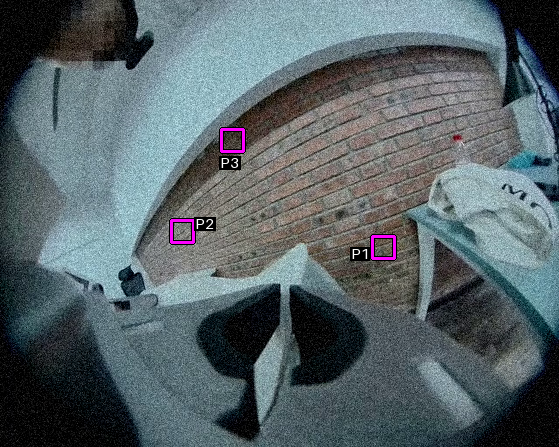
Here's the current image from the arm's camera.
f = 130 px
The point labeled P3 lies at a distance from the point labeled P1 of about 88.1 cm.
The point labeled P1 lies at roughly 50.2 cm from the camera.
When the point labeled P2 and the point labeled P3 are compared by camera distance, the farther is the point labeled P2.
